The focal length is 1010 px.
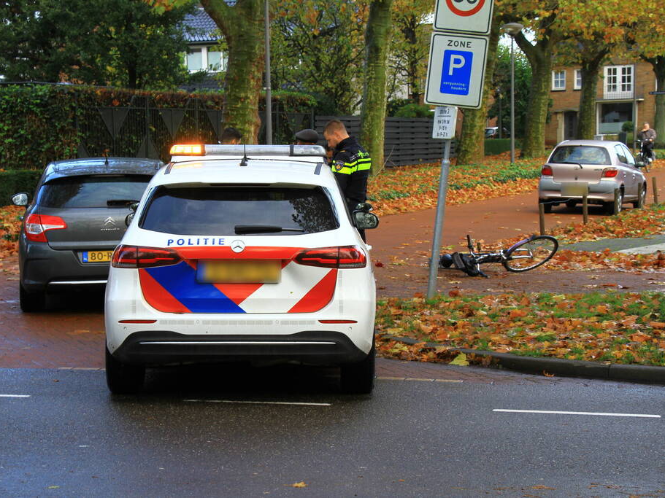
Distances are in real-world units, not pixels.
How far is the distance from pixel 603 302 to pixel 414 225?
36.3ft

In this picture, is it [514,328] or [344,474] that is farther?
[514,328]

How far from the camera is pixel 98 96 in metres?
27.0

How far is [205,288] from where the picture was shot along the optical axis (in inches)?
242

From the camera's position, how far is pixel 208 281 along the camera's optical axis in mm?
6153

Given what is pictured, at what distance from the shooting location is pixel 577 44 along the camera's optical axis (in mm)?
49968

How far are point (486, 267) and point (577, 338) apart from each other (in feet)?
19.3

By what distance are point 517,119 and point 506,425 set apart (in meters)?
67.8

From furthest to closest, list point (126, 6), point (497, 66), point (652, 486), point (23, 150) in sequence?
point (497, 66) → point (126, 6) → point (23, 150) → point (652, 486)

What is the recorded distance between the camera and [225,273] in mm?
6146

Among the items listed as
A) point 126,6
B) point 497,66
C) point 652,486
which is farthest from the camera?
point 497,66

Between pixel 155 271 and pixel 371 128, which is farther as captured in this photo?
pixel 371 128

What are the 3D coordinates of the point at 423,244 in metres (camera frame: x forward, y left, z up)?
(17.20, -1.55, 0.07)

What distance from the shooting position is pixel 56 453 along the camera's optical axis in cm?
538

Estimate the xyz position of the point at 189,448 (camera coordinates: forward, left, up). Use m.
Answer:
(5.47, 0.78, -1.08)

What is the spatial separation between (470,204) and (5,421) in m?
21.2

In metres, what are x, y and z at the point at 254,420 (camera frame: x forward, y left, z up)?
(6.13, 0.47, -1.04)

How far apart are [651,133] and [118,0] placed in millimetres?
21316

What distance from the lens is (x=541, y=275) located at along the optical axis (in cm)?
1305

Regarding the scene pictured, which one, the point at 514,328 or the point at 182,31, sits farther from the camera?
the point at 182,31

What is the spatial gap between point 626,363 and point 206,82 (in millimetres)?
55303

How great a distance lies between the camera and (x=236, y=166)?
6.75 metres

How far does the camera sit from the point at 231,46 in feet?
72.1
